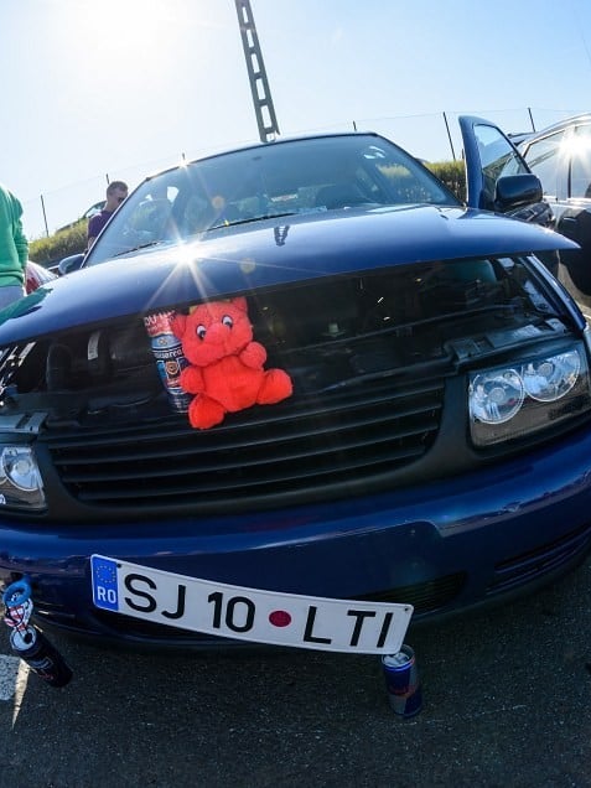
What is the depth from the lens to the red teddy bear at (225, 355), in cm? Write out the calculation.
Edges: (203, 303), (244, 410)
True size across the line of sight ≈ 27.1 cm
Size in the image = √((244 - 203)² + (410 - 303)²) = 115 px
Focal length ≈ 700 px
Distance from the camera = focal length · true size / size in the image = 700 · 27.1 / 115 = 165.0 cm
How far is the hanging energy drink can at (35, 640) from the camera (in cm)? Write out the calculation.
Edges: (9, 584), (59, 687)
True size across the line of sight ≈ 27.7 cm
Size in the image = √((59 - 9)² + (687 - 584)²) = 114 px
Distance from the camera = focal length · true size / size in the image = 700 · 27.7 / 114 = 170.1 cm
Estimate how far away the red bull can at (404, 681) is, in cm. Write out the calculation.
Edges: (402, 647), (415, 715)
True size across the line of sight ≈ 16.5 cm
Size in the image = √((415 - 402)² + (715 - 647)²) = 69 px
Distance from the camera = focal length · true size / size in the image = 700 · 16.5 / 69 = 167.4 cm
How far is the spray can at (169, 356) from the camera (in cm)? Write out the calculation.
Edges: (157, 312), (183, 414)
True size across the line of sight ≈ 26.2 cm
Size in the image = √((183 - 157)² + (414 - 312)²) = 105 px
Distance from the camera = focal length · true size / size in the image = 700 · 26.2 / 105 = 174.7 cm
